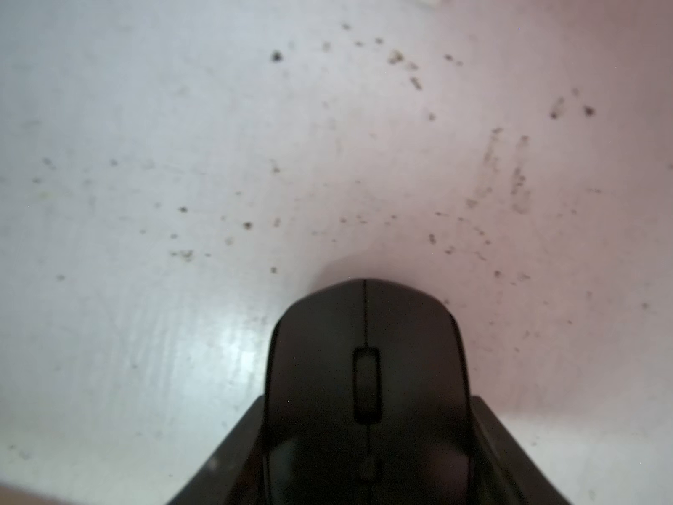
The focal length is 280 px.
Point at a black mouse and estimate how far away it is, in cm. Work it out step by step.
Location: (367, 428)
Edges: (265, 391), (469, 391)
Span in pixels = 469 - 265 = 204 px
True span ~ 5.3 cm
Distance = focal length * true span / span in pixels = 280 * 5.3 / 204 = 7.3 cm
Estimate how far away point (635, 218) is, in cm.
8.8
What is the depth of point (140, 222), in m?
0.084
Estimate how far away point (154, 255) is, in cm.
8.6
